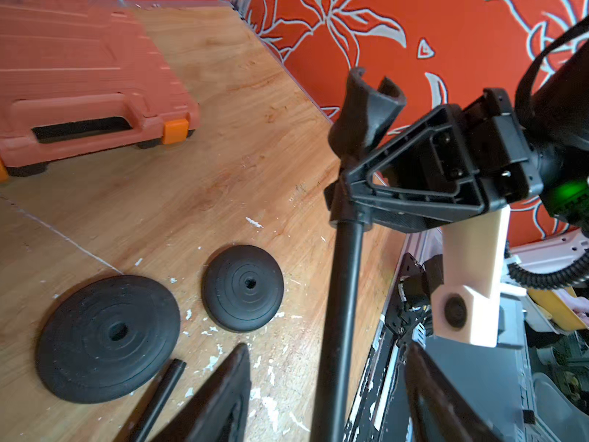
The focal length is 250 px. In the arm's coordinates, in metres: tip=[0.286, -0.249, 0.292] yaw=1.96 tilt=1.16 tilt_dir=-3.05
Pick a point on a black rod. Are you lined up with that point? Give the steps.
Black rod: at (342, 306)
Where the gripper would land if lowered vertically: (193, 381)
Gap right in the picture ≈ 0.021 m
Gap up in the picture ≈ 0.024 m
Picture right, in the arm's axes = (cos(yaw), sin(yaw)) = (cos(1.96), sin(1.96)) = (-0.379, 0.925)
Picture up, in the arm's axes = (-sin(yaw), cos(yaw)) = (-0.925, -0.379)
Move = gap right * picture right + gap up * picture up = 0.021 * (-0.379, 0.925) + 0.024 * (-0.925, -0.379) = (-0.030, 0.010) m
Target = tip + move = (0.286, -0.249) + (-0.030, 0.010) = (0.256, -0.239) m
Length of the move = sqrt((-0.030)^2 + 0.010^2) = 0.032 m
Lined up (within 0.02 m)? 0.032 >= 0.02, so no
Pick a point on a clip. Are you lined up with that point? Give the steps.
Clip: at (367, 107)
Where the gripper would land if lowered vertically: (193, 381)
Gap right in the picture ≈ 0.006 m
Gap up in the picture ≈ 0.112 m
Picture right, in the arm's axes = (cos(yaw), sin(yaw)) = (cos(1.96), sin(1.96)) = (-0.379, 0.925)
Picture up, in the arm's axes = (-sin(yaw), cos(yaw)) = (-0.925, -0.379)
Move = gap right * picture right + gap up * picture up = 0.006 * (-0.379, 0.925) + 0.112 * (-0.925, -0.379) = (-0.106, -0.037) m
Target = tip + move = (0.286, -0.249) + (-0.106, -0.037) = (0.180, -0.286) m
Length of the move = sqrt((-0.106)^2 + (-0.037)^2) = 0.112 m
Lined up (within 0.02 m)? 0.112 >= 0.02, so no
